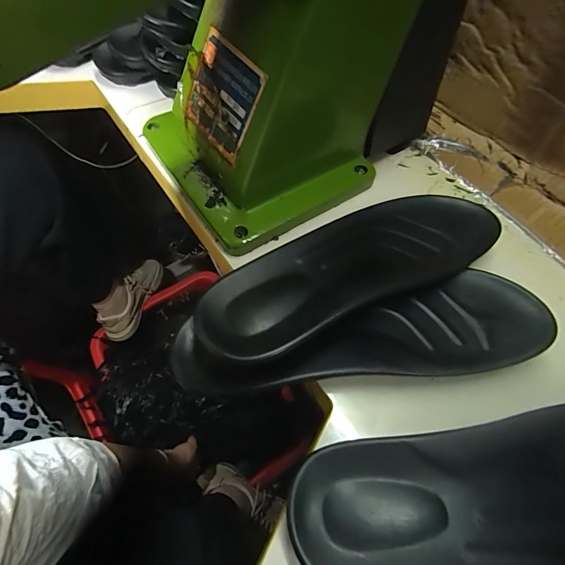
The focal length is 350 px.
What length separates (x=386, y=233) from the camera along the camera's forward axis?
1.043 feet

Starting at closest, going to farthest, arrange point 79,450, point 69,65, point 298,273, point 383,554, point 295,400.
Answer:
point 383,554 → point 298,273 → point 79,450 → point 69,65 → point 295,400

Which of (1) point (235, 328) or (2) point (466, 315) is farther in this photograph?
(2) point (466, 315)

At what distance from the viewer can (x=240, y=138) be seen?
296 mm

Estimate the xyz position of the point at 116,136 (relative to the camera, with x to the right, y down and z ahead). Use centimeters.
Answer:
(-35.5, -31.3, 74.1)

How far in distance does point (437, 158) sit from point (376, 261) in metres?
0.189

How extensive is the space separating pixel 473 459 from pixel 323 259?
0.173 metres

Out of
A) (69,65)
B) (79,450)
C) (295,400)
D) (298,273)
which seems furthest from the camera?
(295,400)

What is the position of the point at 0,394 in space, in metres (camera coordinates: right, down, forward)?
(-0.410, 0.163, 0.504)

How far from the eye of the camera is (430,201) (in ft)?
1.142

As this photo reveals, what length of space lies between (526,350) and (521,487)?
0.094 metres

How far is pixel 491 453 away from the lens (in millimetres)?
224

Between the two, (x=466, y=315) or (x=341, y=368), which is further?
(x=466, y=315)

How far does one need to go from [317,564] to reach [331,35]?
0.509m

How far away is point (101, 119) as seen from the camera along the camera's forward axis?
731mm

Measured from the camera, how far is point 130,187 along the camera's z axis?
0.696 meters

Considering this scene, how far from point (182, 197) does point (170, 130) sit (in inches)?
3.35

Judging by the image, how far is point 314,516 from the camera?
20.6cm

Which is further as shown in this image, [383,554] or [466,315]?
[466,315]

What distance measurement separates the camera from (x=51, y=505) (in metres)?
0.253

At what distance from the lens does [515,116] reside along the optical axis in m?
0.376

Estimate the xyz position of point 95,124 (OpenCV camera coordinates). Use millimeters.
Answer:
(-397, -335, 734)

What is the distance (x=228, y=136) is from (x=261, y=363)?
20.0 centimetres
